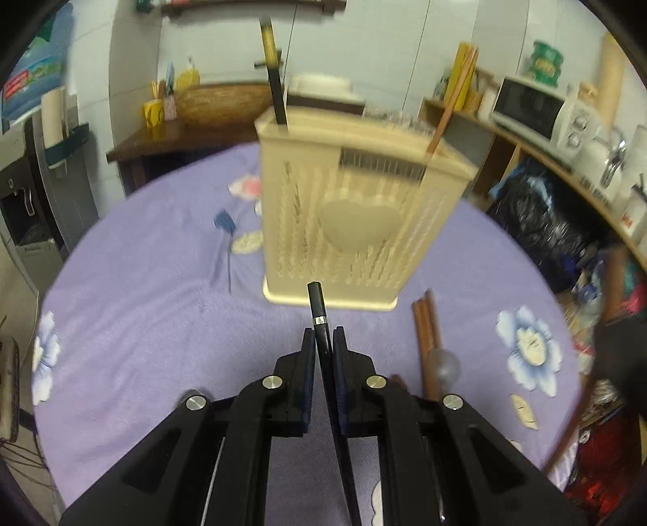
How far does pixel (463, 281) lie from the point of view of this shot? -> Maybe 11.3 in.
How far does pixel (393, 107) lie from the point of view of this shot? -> Maybe 39.0 in.
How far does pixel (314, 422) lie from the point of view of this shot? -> Maybe 6.2 in.
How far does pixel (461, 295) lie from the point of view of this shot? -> Maybe 10.7 in.
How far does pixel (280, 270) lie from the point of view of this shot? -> Maybe 7.8 in.
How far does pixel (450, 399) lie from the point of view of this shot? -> Maybe 2.4 in.
